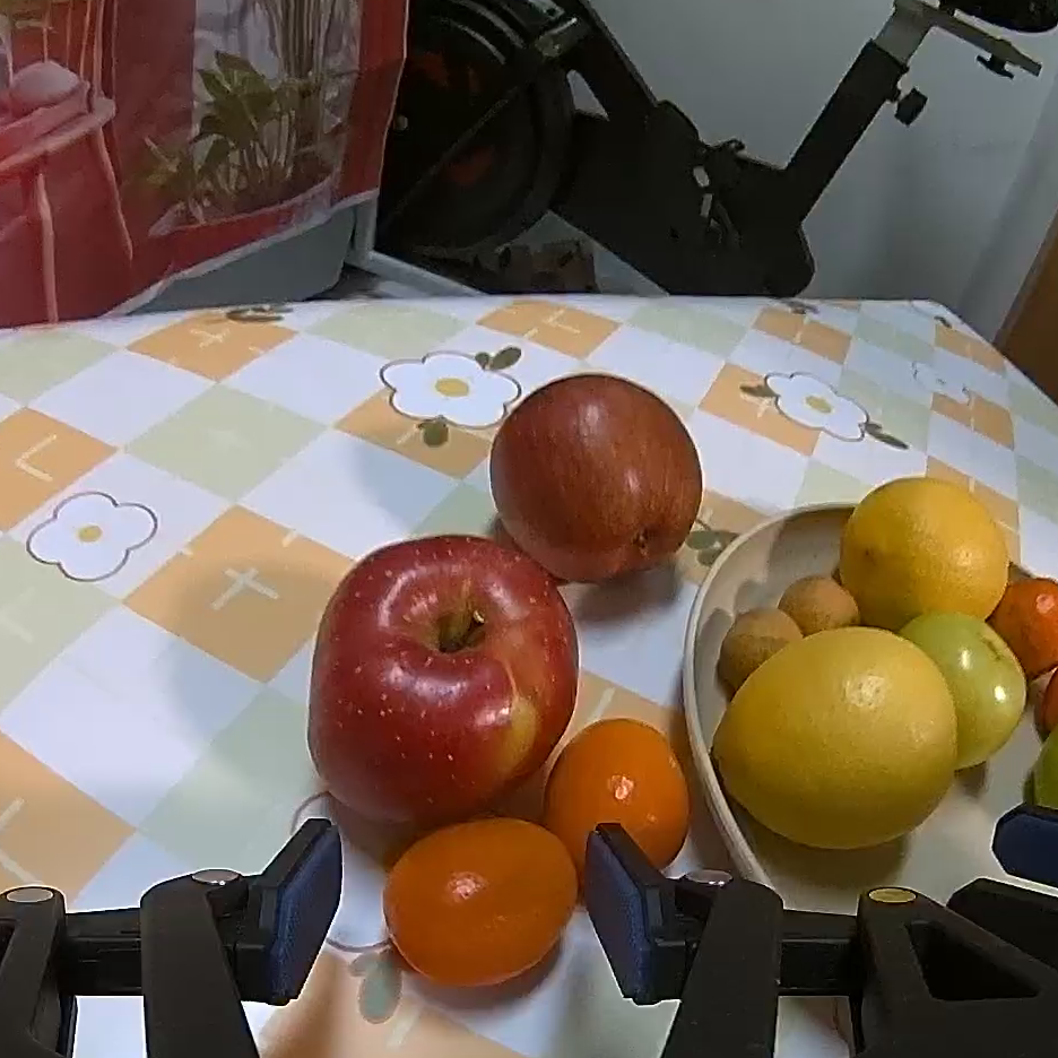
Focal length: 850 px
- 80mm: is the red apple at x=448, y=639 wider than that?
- no
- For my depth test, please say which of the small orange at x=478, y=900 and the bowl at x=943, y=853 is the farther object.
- the bowl
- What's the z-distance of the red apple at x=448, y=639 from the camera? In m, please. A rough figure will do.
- 0.18m
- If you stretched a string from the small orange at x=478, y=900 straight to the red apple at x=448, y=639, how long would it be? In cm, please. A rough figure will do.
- 5cm
